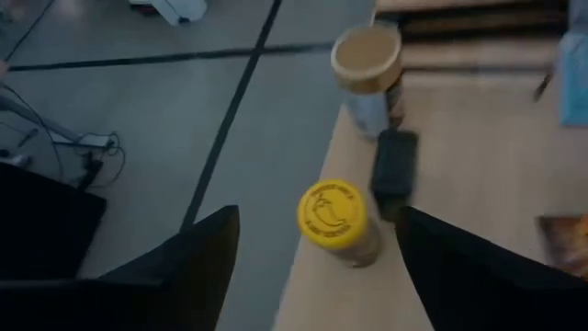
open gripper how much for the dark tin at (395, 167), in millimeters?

32

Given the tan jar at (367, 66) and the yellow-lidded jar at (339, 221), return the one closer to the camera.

yellow-lidded jar

